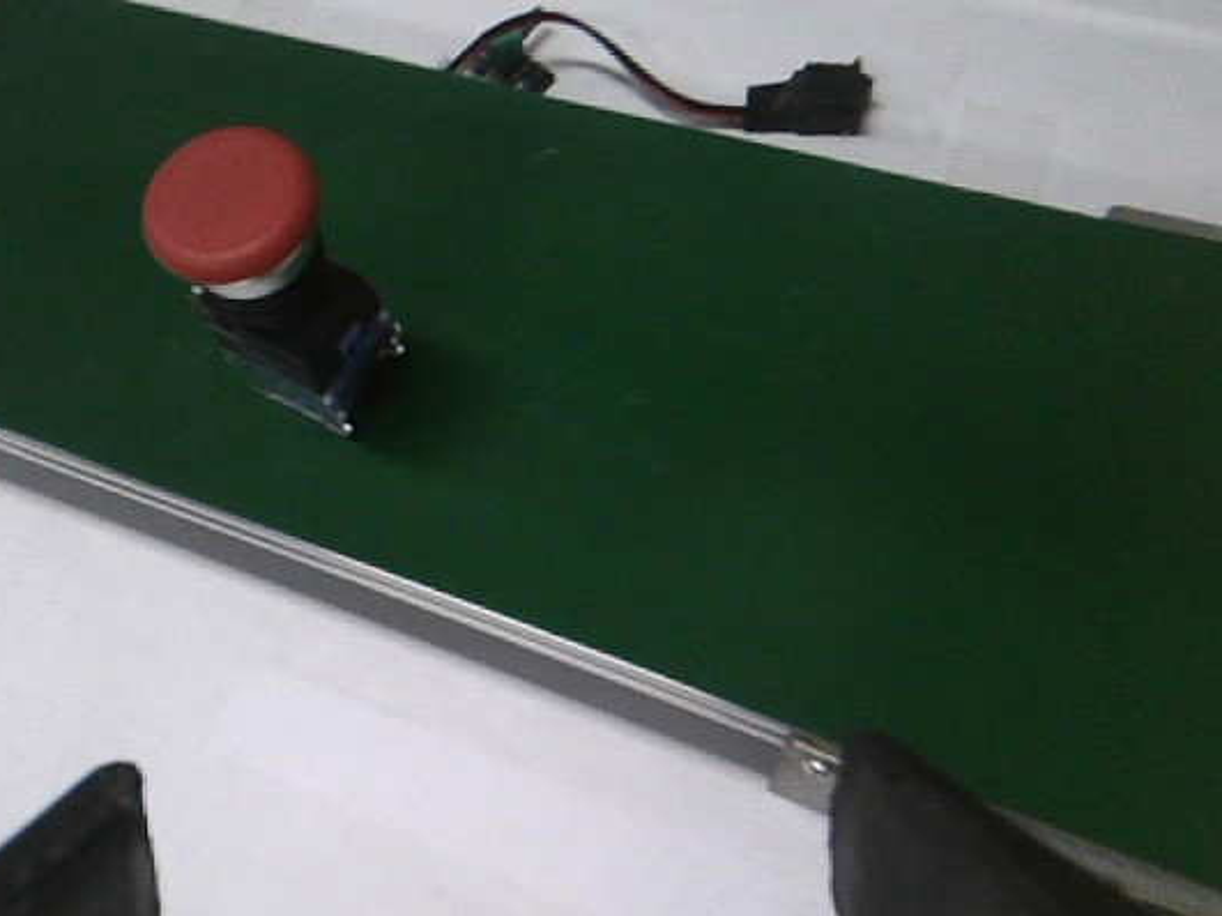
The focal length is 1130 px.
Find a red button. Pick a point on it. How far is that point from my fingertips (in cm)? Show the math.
Where the fingertips would meet: pixel (507, 837), depth ≈ 11.7 cm
Red button: pixel (233, 201), depth ≈ 23.7 cm
Ahead = object depth - fingertip depth = 23.7 - 11.7 = 12.0 cm
Right of the fingertips ≈ -5.4 cm
Down from the fingertips ≈ -9.9 cm
Distance = sqrt(ahead^2 + right^2 + down^2) = sqrt(12.0^2 + (-5.4)^2 + (-9.9)^2) = 16.5 cm
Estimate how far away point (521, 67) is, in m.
0.407
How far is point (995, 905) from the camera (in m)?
0.082
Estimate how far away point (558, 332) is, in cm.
29.6
